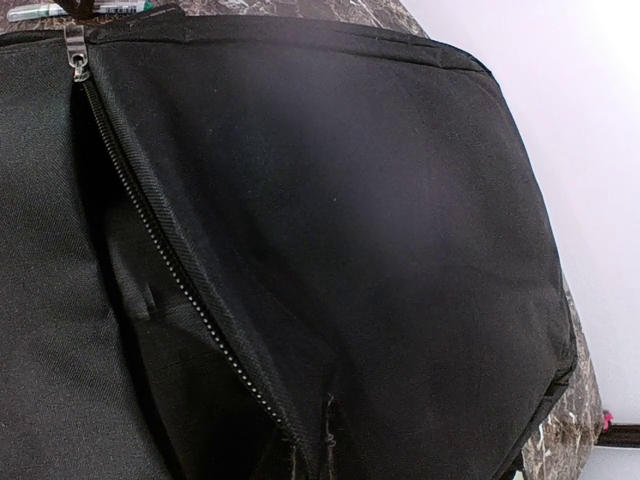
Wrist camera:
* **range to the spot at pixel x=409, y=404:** 14.2 cm
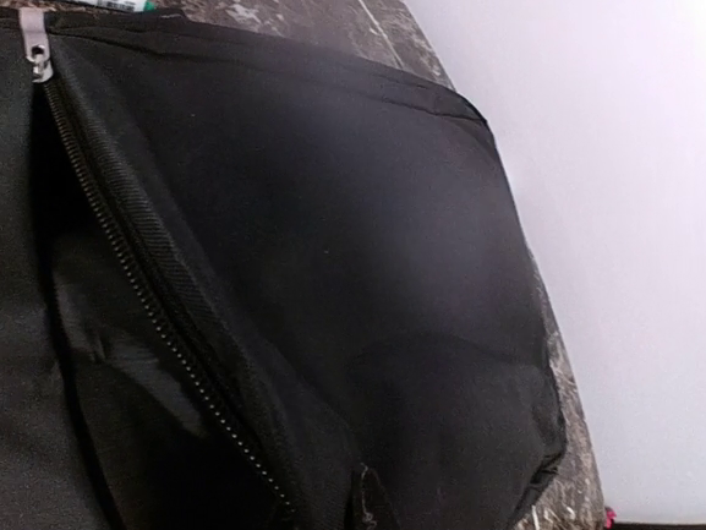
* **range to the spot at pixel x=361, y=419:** 15.3 cm
